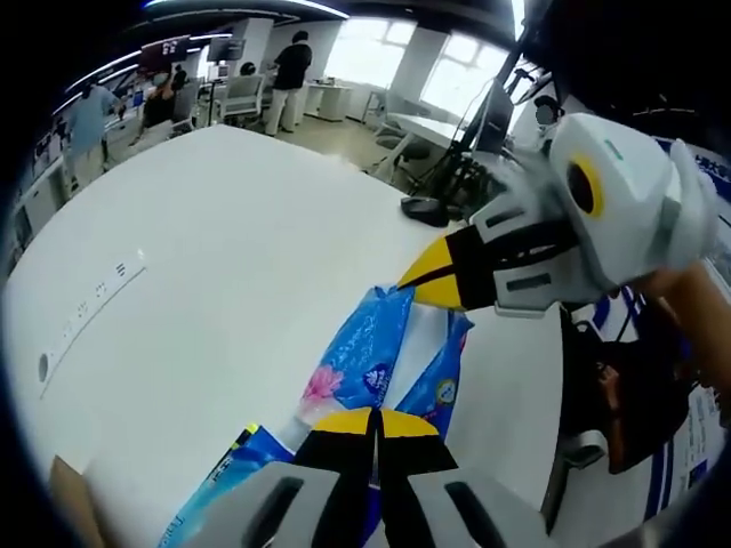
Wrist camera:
Compare the depth of point 263,460 and point 351,103; which is closer to the camera?
Answer:
Point 263,460.
Which is the closer of the two, point 529,438 or point 532,199?
Answer:
Point 532,199.
Work out whether point 200,247 or point 399,289 is the more distant one.
Answer:
Point 200,247.
How far is point 503,224 from where the picture was taken, in inches?
Answer:
4.9 inches.
